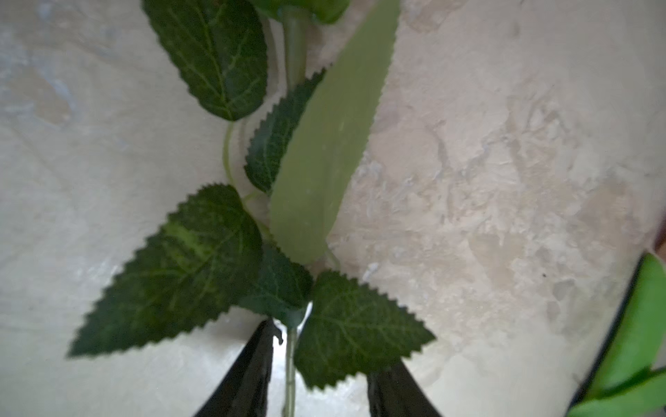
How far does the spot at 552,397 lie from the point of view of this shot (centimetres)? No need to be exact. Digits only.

14

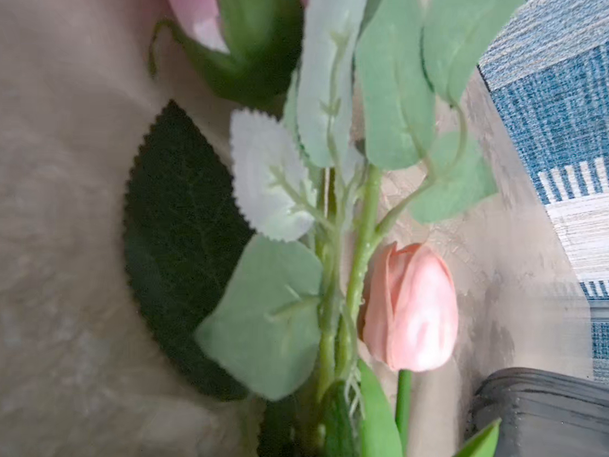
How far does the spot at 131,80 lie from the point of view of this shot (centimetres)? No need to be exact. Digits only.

9

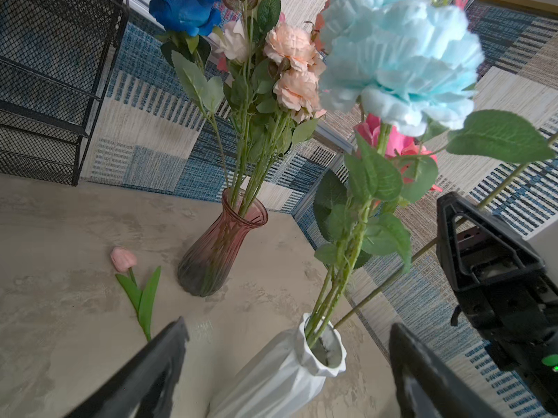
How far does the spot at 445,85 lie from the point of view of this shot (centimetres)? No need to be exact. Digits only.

10

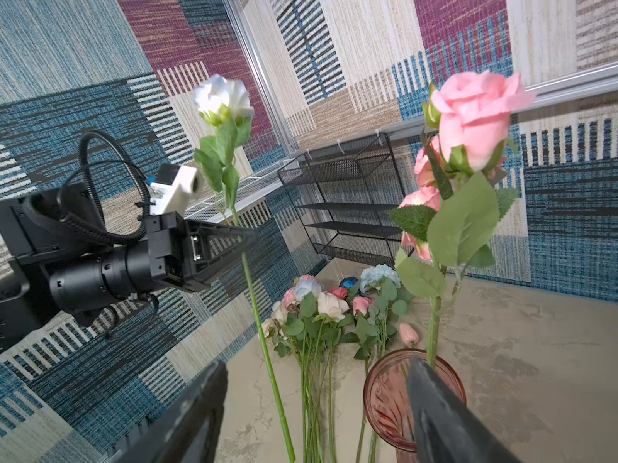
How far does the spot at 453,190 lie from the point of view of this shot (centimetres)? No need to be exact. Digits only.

23

